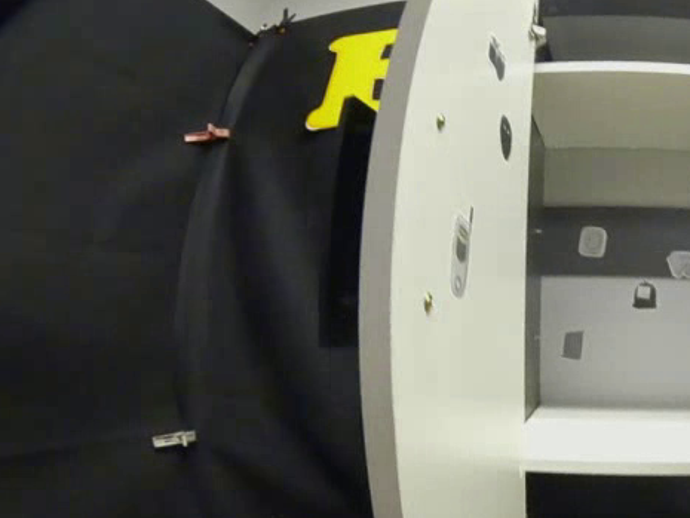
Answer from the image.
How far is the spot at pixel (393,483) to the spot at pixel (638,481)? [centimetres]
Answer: 56.9 cm
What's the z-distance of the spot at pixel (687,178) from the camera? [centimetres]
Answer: 56.2 cm
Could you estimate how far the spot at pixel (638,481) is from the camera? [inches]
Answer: 19.7 in
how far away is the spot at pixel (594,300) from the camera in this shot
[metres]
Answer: 0.596 m
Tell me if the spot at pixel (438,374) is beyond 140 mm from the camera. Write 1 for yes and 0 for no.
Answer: 1
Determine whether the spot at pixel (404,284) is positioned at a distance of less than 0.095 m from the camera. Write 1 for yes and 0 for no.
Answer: 0
